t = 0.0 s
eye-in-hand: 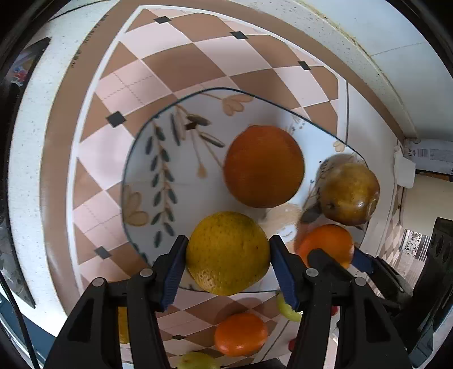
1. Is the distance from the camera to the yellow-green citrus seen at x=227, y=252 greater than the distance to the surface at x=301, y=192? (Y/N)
N
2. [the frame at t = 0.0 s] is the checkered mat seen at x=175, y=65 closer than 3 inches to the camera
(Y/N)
N
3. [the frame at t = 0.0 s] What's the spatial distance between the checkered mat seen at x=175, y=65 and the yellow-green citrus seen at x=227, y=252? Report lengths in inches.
6.0
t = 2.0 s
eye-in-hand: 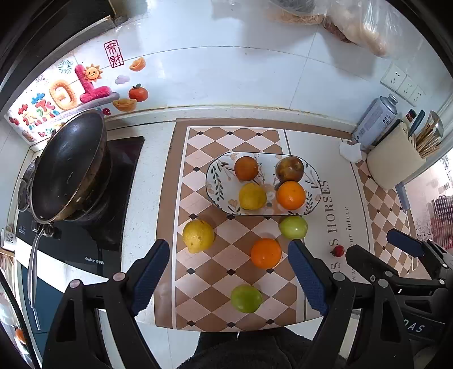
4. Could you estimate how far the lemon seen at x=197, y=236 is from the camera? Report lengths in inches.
11.9
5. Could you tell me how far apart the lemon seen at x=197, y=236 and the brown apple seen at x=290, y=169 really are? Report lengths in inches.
9.3
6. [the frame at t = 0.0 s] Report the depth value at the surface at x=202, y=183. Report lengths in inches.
5.2
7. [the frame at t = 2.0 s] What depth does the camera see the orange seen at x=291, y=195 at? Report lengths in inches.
13.4
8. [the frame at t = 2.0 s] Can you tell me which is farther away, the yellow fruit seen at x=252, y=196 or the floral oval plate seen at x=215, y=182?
floral oval plate
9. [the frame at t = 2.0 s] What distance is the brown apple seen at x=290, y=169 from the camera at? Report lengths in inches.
14.2
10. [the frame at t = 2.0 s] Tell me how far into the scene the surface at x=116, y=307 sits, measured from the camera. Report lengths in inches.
2.1
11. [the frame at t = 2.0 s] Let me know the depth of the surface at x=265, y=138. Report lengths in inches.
18.4
